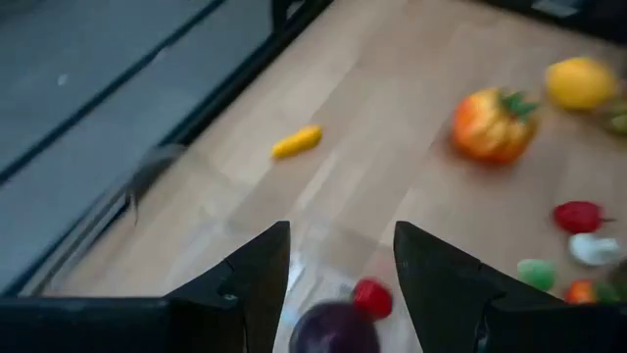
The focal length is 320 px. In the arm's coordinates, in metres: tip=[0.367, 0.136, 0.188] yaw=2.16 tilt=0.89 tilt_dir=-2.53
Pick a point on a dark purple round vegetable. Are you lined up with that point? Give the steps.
Dark purple round vegetable: at (334, 329)
Spot straight below the gripper: (337, 308)
Offset right in the image ≈ -0.003 m
Offset up in the image ≈ -0.015 m
Image right, in the arm's axes = (cos(yaw), sin(yaw)) = (cos(2.16), sin(2.16)) = (-0.556, 0.831)
Image up, in the arm's axes = (-sin(yaw), cos(yaw)) = (-0.831, -0.556)
Move = offset right × image right + offset up × image up = -0.003 × (-0.556, 0.831) + (-0.015) × (-0.831, -0.556) = (0.014, 0.006) m
Target = tip + move = (0.367, 0.136) + (0.014, 0.006) = (0.381, 0.142) m
Distance to move = √(0.014² + 0.006²) = 0.015 m
Lined up (within 0.02 m)? 0.015 < 0.02, so yes
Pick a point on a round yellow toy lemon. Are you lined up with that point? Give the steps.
Round yellow toy lemon: at (582, 82)
Spot straight below the gripper: (337, 308)
Offset right in the image ≈ 0.291 m
Offset up in the image ≈ 0.241 m
Image right, in the arm's axes = (cos(yaw), sin(yaw)) = (cos(2.16), sin(2.16)) = (-0.556, 0.831)
Image up, in the arm's axes = (-sin(yaw), cos(yaw)) = (-0.831, -0.556)
Move = offset right × image right + offset up × image up = 0.291 × (-0.556, 0.831) + 0.241 × (-0.831, -0.556) = (-0.362, 0.108) m
Target = tip + move = (0.367, 0.136) + (-0.362, 0.108) = (0.005, 0.244) m
Distance to move = √((-0.362)² + 0.108²) = 0.378 m
Lined up (within 0.02 m)? 0.378 ≥ 0.02, so no
